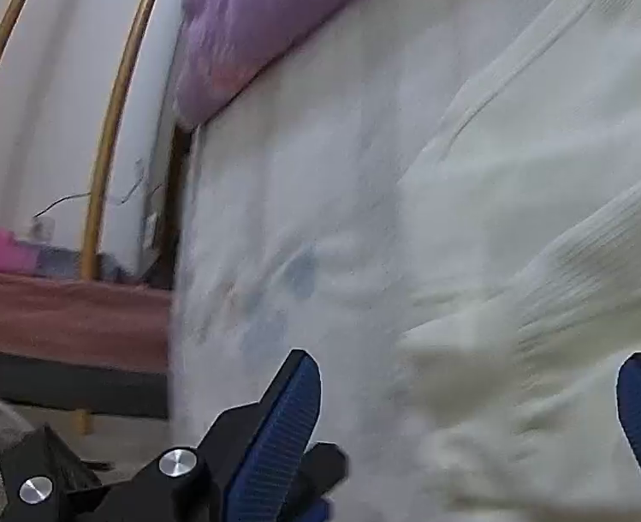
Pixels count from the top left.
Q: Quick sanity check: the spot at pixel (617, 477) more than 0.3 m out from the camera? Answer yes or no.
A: no
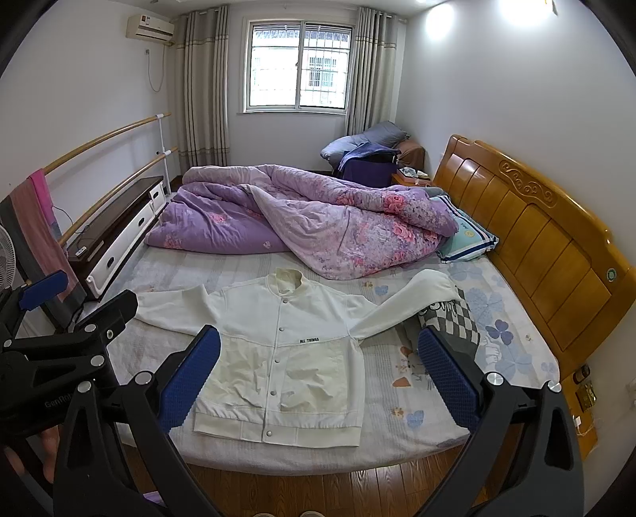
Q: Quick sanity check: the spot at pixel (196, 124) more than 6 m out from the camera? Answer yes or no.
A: no
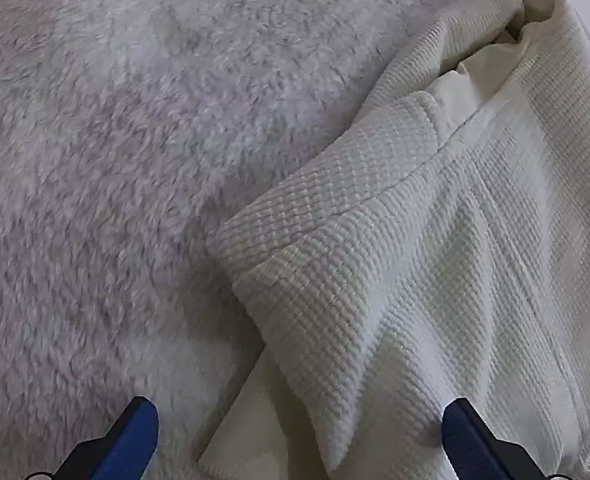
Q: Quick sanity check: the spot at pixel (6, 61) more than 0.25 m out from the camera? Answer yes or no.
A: no
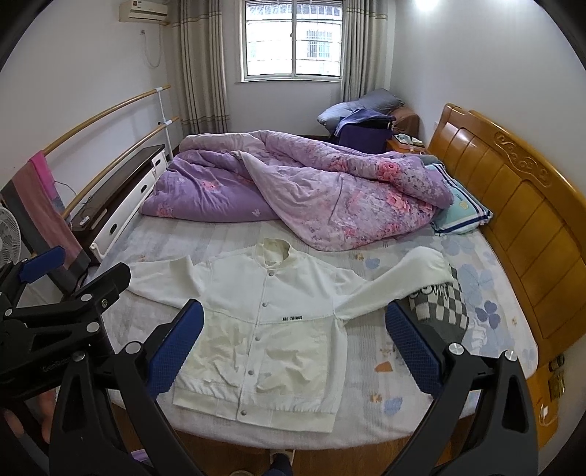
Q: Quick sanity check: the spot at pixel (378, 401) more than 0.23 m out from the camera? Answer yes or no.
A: yes
